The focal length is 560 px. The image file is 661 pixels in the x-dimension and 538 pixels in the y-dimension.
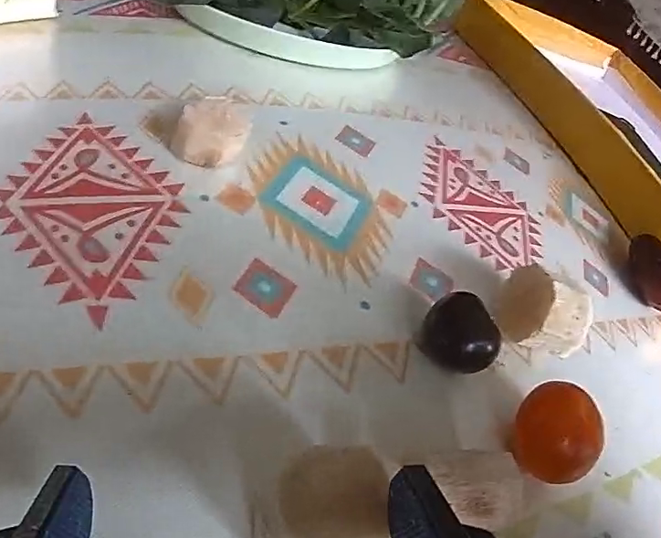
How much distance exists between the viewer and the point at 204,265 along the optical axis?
18.9 cm

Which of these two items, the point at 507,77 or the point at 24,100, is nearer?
the point at 24,100

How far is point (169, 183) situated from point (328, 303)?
0.255 feet

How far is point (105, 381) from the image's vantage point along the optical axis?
14.8 cm

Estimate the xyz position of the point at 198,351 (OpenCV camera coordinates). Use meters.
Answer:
(-0.040, 0.025, 0.166)

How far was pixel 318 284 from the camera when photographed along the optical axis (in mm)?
202

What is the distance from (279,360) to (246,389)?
16 millimetres

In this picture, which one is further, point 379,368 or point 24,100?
point 24,100

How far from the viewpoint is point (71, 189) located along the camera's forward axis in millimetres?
192

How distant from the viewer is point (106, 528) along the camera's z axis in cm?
12.2

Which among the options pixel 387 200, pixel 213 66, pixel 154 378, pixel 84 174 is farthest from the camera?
pixel 213 66

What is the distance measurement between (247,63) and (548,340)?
0.210 meters

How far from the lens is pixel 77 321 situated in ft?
0.516

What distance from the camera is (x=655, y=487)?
19.9 cm

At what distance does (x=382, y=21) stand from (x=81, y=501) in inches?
11.13

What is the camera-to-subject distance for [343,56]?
0.308 meters

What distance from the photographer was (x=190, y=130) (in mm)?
213

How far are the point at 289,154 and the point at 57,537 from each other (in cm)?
19.5

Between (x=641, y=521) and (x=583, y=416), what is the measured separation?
2.69 inches

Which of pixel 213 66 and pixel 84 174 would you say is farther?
pixel 213 66

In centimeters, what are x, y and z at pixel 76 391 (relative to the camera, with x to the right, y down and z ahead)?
(-7.1, 3.4, 14.3)

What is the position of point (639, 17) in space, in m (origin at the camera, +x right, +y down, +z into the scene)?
(0.883, -0.709, 1.287)

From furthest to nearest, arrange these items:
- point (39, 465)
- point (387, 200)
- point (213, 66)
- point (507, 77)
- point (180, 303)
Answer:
point (507, 77) > point (213, 66) > point (387, 200) > point (180, 303) > point (39, 465)
